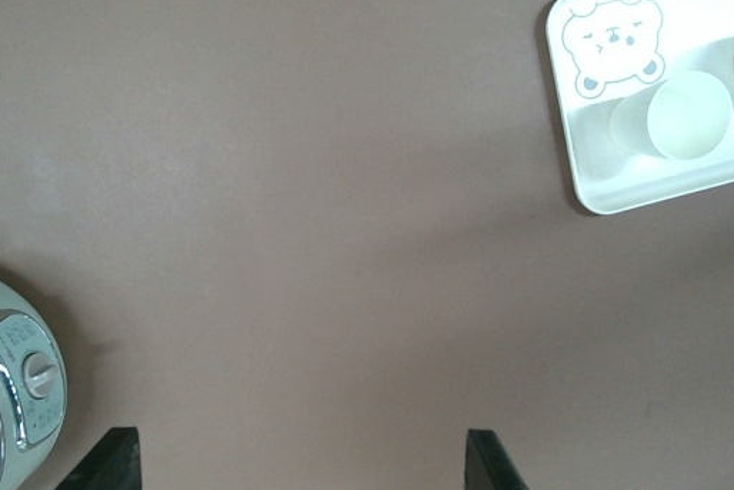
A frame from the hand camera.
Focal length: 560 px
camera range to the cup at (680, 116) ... 481 millimetres
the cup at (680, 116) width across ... 68 millimetres
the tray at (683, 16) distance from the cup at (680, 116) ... 136 millimetres
